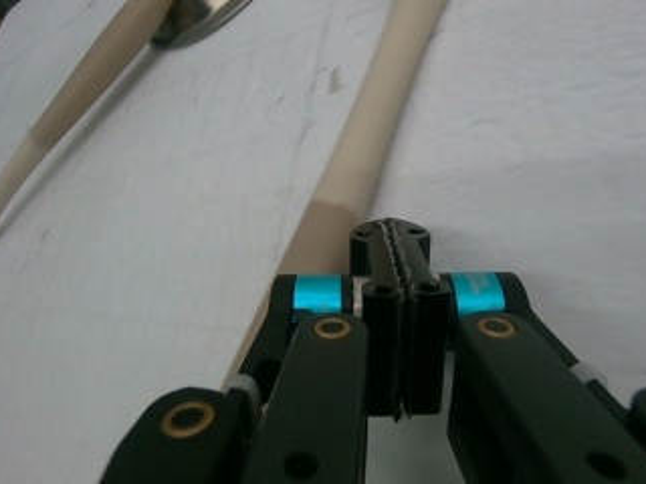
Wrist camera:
Question: Depth check: is the point at 140,107 in front of the point at 233,440 from the camera's point of view? Write 1 for yes and 0 for no.
Answer: 0

Question: For this image, determine the depth of the point at 620,305. Use a full sentence.
Answer: The point at 620,305 is at a depth of 8.1 cm.

Question: How much distance lies between the point at 233,440 and the point at 91,85, point to point? Use a full sentence.
Answer: The distance of the point at 233,440 from the point at 91,85 is about 24.8 cm.

Question: Could you tell me how far apart the point at 200,156 and the point at 140,107 really are? Use a full sentence.
Answer: The straight-line distance between the point at 200,156 and the point at 140,107 is 8.0 cm.

Question: am i right that the point at 71,339 is further from camera than the point at 461,182
Write 1 for yes and 0 for no.
Answer: 1

